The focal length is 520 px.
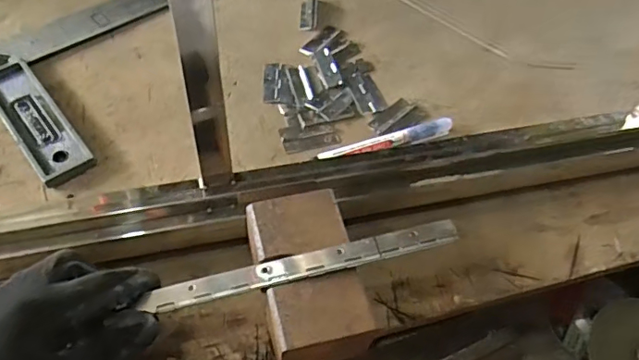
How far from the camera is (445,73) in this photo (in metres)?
0.548

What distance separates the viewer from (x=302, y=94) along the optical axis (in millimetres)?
516

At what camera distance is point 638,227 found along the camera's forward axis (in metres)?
0.463

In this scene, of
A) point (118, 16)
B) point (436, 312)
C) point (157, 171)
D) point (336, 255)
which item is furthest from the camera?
point (118, 16)

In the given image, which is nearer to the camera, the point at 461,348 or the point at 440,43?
the point at 461,348

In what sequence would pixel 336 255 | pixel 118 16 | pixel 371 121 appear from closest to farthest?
pixel 336 255
pixel 371 121
pixel 118 16

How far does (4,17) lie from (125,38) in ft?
0.437

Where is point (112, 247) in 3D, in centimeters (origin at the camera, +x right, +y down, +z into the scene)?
(-15.6, 5.1, 38.1)

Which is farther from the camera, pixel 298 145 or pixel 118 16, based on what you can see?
pixel 118 16

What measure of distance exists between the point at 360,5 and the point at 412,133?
0.196 meters

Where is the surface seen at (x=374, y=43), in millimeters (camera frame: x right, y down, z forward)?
(56, -142, 568)

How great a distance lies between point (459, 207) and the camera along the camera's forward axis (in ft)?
1.513

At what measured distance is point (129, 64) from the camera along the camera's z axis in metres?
0.524

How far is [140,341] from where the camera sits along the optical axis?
0.314m

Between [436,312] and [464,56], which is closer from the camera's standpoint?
[436,312]

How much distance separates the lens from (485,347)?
0.487 metres

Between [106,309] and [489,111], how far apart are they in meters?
0.390

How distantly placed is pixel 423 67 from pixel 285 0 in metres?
0.178

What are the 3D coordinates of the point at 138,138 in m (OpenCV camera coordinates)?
(-0.166, -0.038, 0.472)

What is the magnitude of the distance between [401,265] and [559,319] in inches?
8.77

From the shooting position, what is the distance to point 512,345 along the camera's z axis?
49.5 centimetres

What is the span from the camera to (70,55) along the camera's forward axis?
0.524 metres

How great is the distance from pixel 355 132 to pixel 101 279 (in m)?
0.267
